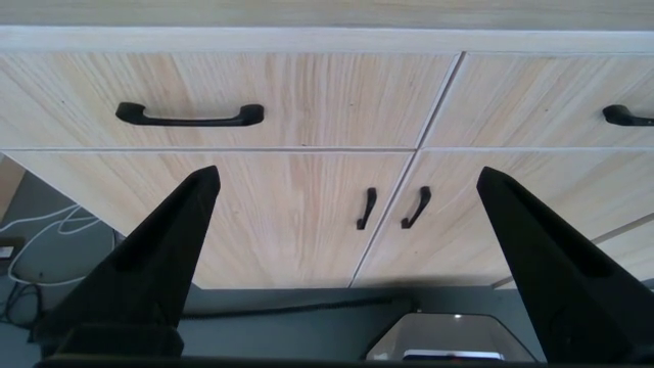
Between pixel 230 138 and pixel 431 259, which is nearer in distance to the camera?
pixel 230 138

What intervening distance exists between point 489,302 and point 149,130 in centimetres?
102.3

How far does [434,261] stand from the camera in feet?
2.450

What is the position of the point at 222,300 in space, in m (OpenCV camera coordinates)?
(-0.295, 0.315, 0.949)

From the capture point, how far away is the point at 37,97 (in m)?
0.285

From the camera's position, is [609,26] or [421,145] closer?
[609,26]

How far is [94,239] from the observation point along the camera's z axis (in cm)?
100.4

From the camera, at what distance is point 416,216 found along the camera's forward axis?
19.05 inches

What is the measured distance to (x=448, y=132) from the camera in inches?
13.43

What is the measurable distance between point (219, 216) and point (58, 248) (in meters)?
0.797

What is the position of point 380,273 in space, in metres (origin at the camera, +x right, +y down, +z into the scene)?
(0.128, 0.209, 0.826)

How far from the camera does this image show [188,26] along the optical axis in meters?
0.231

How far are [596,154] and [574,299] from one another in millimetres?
402

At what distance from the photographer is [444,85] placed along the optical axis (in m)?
0.284

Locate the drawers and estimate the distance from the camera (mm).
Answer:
(307, 103), 299 mm

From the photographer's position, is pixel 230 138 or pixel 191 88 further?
pixel 230 138

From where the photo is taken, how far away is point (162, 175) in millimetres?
400

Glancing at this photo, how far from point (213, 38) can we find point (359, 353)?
885mm
